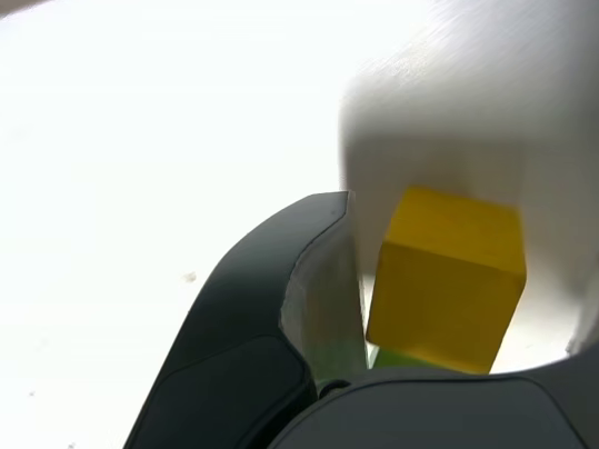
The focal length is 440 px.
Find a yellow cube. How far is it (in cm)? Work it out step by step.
Position in the image: (448, 281)
Edges: (378, 265), (519, 296)
Apparent size = sqrt((519 - 378)**2 + (296 - 265)**2) = 144 px
Actual size ~ 3.7 cm
Distance from the camera = focal length * actual size / apparent size = 440 * 3.7 / 144 = 11.3 cm
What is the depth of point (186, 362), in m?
0.071
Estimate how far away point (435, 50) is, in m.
0.129
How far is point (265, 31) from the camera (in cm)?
14.1
